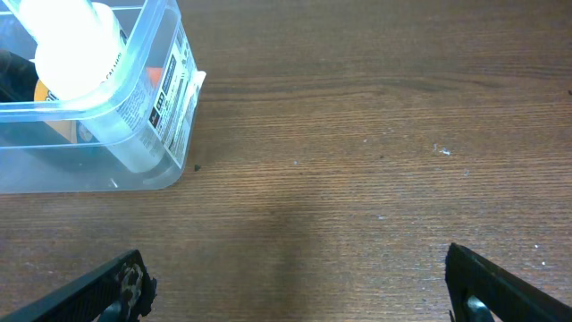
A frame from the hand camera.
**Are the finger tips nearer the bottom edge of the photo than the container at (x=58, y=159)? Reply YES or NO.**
YES.

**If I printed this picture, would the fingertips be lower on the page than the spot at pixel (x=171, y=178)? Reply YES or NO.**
YES.

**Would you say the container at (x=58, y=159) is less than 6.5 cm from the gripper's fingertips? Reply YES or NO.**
NO.

